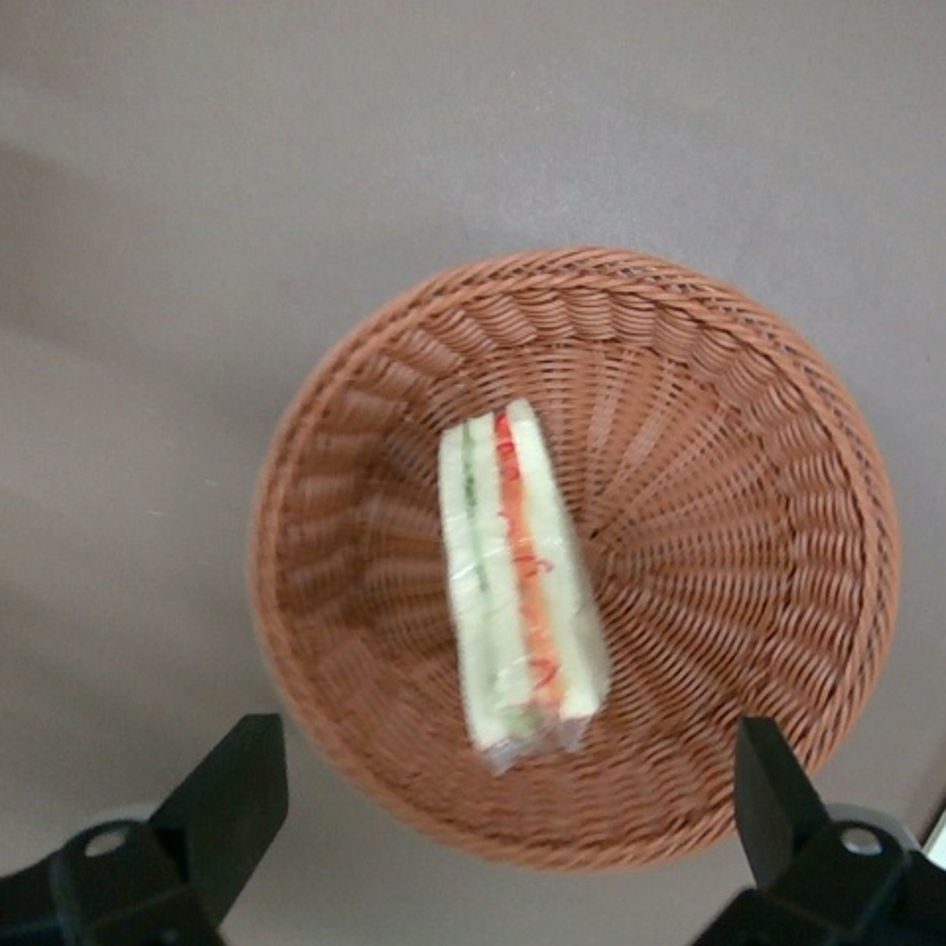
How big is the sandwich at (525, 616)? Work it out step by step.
Physical span ≈ 14.6 cm
Edges: (497, 413), (545, 751)
Apparent span = sqrt((545 - 497)^2 + (751 - 413)^2) = 341 px
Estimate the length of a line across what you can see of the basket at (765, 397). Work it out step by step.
Physical span ≈ 28.9 cm
Edges: (318, 743), (830, 371)
Apparent span = sqrt((830 - 318)^2 + (743 - 371)^2) = 633 px
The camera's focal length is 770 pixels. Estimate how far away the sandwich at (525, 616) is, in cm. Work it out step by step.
Depth = focal length * physical span / apparent span = 770 * 14.6 / 341 = 33.0 cm
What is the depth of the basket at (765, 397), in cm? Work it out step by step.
Depth = focal length * physical span / apparent span = 770 * 28.9 / 633 = 35.2 cm
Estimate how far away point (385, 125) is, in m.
0.360
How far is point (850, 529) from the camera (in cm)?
34.2
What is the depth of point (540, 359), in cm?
36.6
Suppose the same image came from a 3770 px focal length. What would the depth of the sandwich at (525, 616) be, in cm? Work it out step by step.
Depth = focal length * physical span / apparent span = 3770 * 14.6 / 341 = 161.4 cm
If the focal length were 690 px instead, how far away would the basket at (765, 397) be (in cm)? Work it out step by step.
Depth = focal length * physical span / apparent span = 690 * 28.9 / 633 = 31.5 cm
